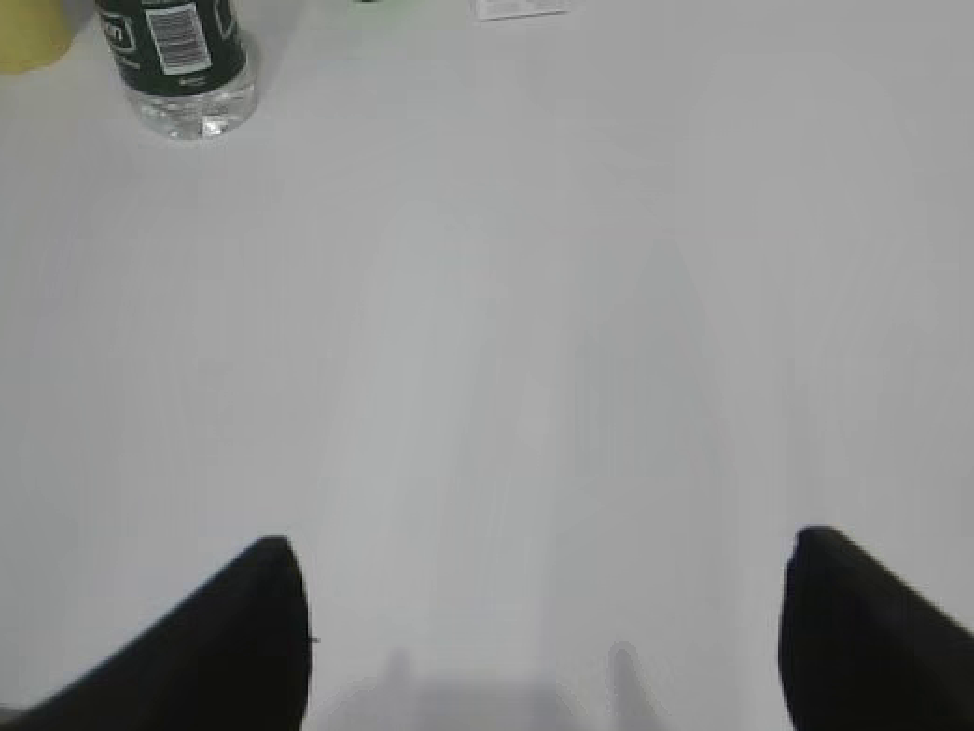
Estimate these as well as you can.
TCP centering move for the bottle at [185, 56]: 15 cm left / 5 cm up
remaining fingertip advance to the bottle at [185, 56]: 32 cm
